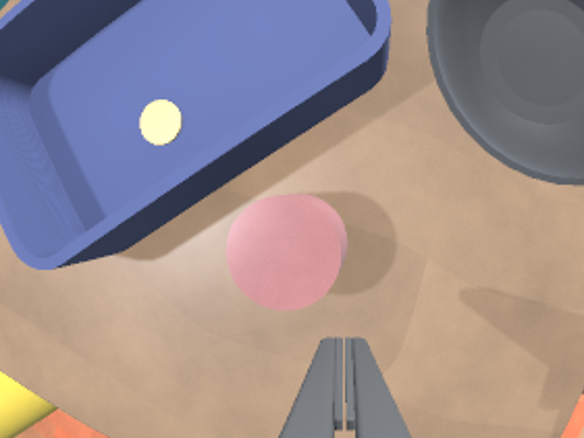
Question: What's the distance from my viewpoint to the spot at (5, 293)? No need to be exact. Reply in plain English.
Answer: Roughly 28 cm from the viewpoint.

Question: So how far away from us is the bowl located at (560, 44) in this picture? No need to be exact. Reply in plain English.
Answer: I'd say 22 cm.

Question: Which is nearest the camera out of the cylinder located at (285, 250) and the coin located at (161, 123)? Reply in plain English.
Answer: Should be the cylinder.

Question: Please tell me the depth of the spot at (479, 403) as seen from the camera. No need to be exact. Reply in plain English.
Answer: Approximately 24 cm.

Question: Tell me the distance from the viewpoint to the bin located at (179, 36). No need to be exact. Reply in plain English.
Answer: I'd estimate 25 cm.

